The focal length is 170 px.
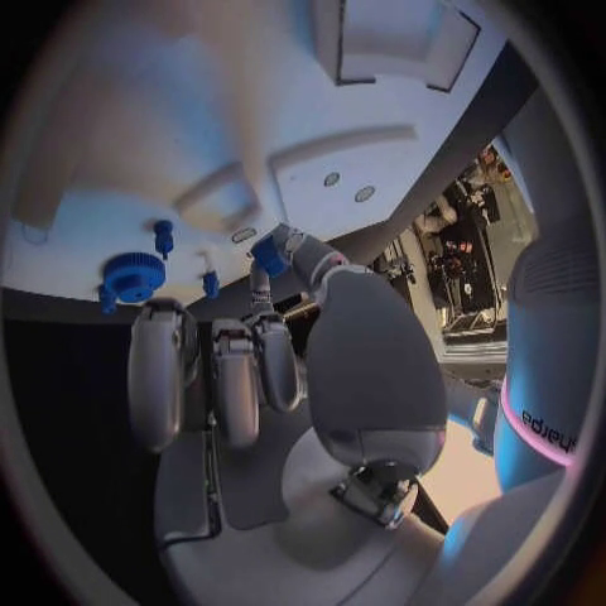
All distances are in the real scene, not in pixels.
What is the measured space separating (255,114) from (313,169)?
0.166 feet

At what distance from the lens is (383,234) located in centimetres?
32.4

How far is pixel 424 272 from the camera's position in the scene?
6.857ft

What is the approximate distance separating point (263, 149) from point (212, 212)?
50 mm

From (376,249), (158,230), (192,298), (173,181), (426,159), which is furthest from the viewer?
(376,249)

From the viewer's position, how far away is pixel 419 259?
2.072 metres

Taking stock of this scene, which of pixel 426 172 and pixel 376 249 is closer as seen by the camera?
pixel 426 172

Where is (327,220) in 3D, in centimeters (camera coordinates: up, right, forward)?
(7.3, 3.3, 18.2)

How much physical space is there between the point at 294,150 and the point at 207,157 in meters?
0.053

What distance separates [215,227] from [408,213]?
31.3cm

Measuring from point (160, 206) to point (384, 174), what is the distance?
0.588ft

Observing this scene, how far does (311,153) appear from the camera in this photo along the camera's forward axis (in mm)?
93

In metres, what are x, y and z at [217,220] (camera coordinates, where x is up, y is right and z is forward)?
(0.049, -0.061, 0.114)

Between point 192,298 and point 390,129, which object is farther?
point 192,298

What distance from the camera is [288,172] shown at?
3.86 inches

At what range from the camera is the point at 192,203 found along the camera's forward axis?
0.294 ft

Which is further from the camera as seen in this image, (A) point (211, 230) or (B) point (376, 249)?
(B) point (376, 249)

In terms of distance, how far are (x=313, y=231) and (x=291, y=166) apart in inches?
4.10

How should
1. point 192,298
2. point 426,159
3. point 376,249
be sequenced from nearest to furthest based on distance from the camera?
point 426,159, point 192,298, point 376,249

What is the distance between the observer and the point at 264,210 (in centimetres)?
13.0

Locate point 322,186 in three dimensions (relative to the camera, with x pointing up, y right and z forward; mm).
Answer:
(73, 19, 122)

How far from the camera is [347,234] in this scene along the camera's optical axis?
0.866 ft

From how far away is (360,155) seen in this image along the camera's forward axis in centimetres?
10.0
